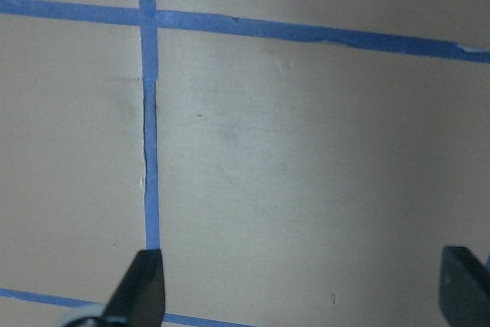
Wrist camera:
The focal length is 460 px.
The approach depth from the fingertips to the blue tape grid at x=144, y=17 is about 0.126 m.
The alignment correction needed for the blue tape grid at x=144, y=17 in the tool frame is 0.085 m left and 0.089 m up.
